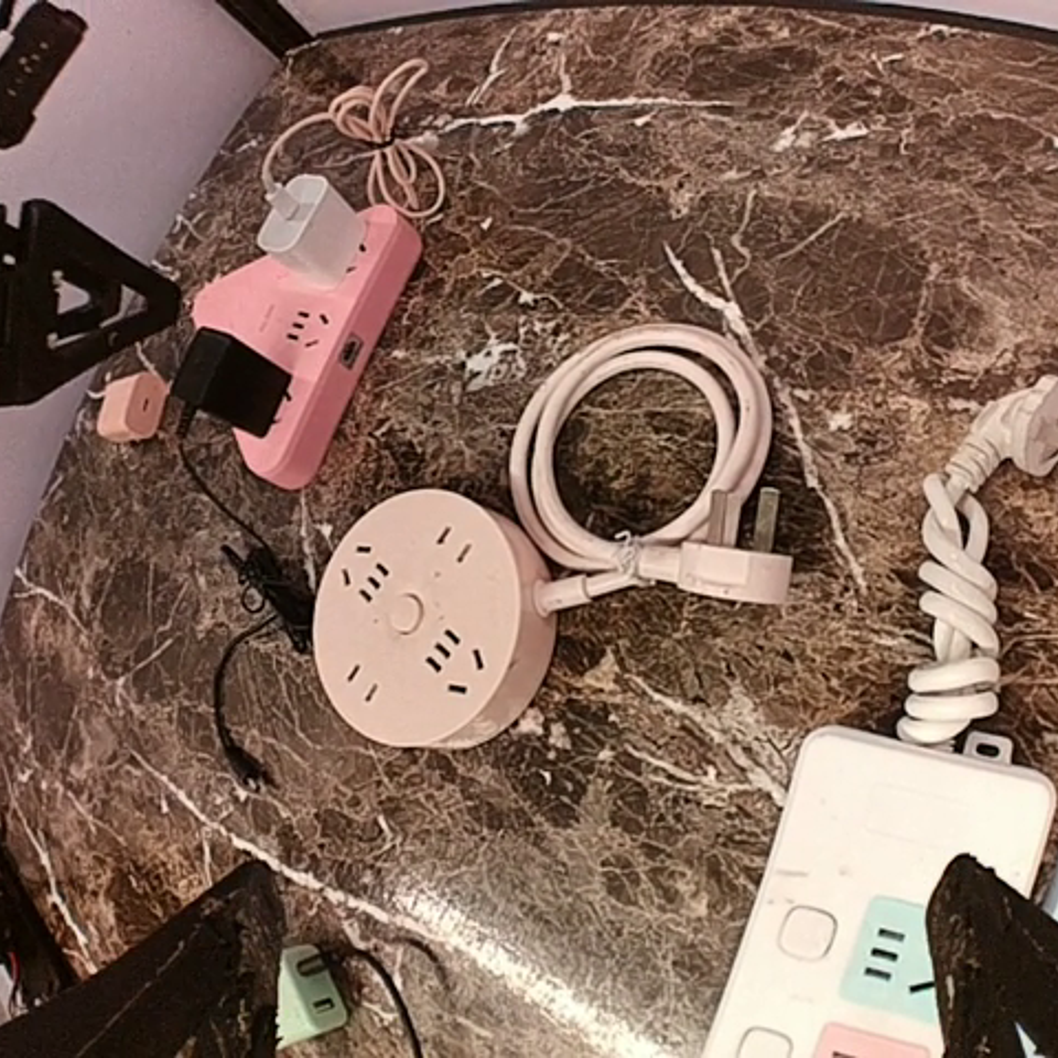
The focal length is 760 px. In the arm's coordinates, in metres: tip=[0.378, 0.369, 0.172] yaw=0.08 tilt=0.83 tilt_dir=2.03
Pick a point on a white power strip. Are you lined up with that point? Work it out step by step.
White power strip: at (832, 970)
Spot straight below the gripper: (773, 831)
Gap right in the image ≈ 0.018 m
Gap up in the image ≈ -0.044 m
Image right, in the arm's axes = (cos(yaw), sin(yaw)) = (cos(0.08), sin(0.08)) = (0.997, 0.080)
Image up, in the arm's axes = (-sin(yaw), cos(yaw)) = (-0.080, 0.997)
Move = gap right · image right + gap up · image up = 0.018 · (0.997, 0.080) + (-0.044) · (-0.080, 0.997) = (0.021, -0.042) m
New position = tip + move = (0.378, 0.369) + (0.021, -0.042) = (0.399, 0.327) m
Distance to move = √(0.021² + (-0.042)²) = 0.047 m
Lined up (within 0.02 m)? 0.047 ≥ 0.02, so no
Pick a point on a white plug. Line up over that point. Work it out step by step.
White plug: at (311, 232)
Spot straight below the gripper: (773, 831)
Gap right in the image ≈ -0.182 m
Gap up in the image ≈ 0.247 m
Image right, in the arm's axes = (cos(yaw), sin(yaw)) = (cos(0.08), sin(0.08)) = (0.997, 0.080)
Image up, in the arm's axes = (-sin(yaw), cos(yaw)) = (-0.080, 0.997)
Move = gap right · image right + gap up · image up = -0.182 · (0.997, 0.080) + 0.247 · (-0.080, 0.997) = (-0.201, 0.232) m
New position = tip + move = (0.378, 0.369) + (-0.201, 0.232) = (0.177, 0.601) m
Distance to move = √((-0.201)² + 0.232²) = 0.307 m
Lined up before the move (within 0.02 m)? 0.307 ≥ 0.02, so no
